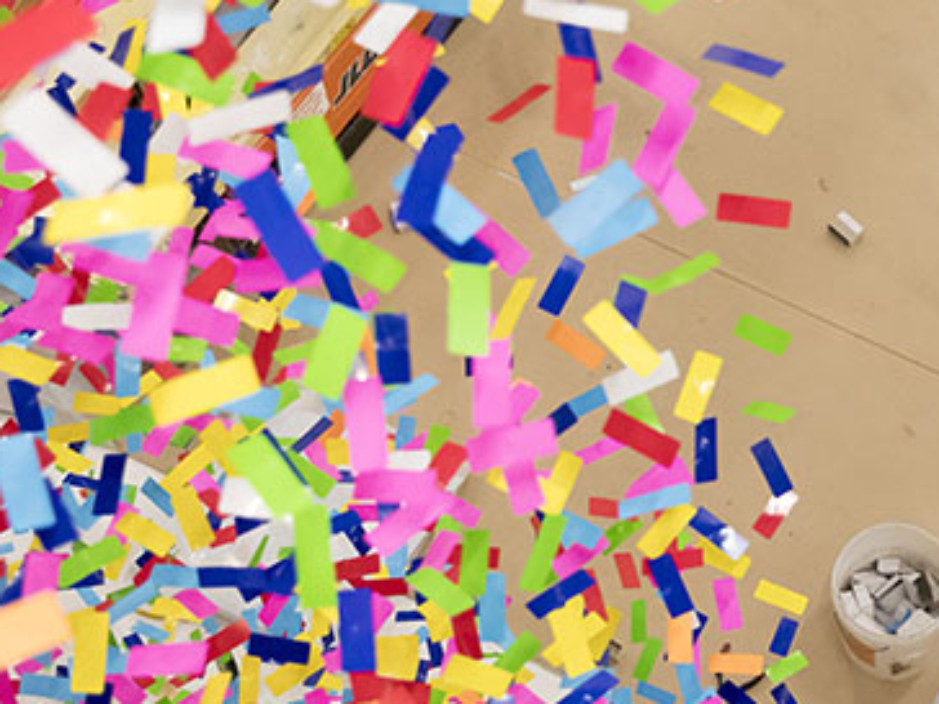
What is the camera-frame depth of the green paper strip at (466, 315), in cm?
183.9
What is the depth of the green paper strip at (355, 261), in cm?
194.2
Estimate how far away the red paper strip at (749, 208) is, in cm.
255.1
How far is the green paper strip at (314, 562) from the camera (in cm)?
176.6
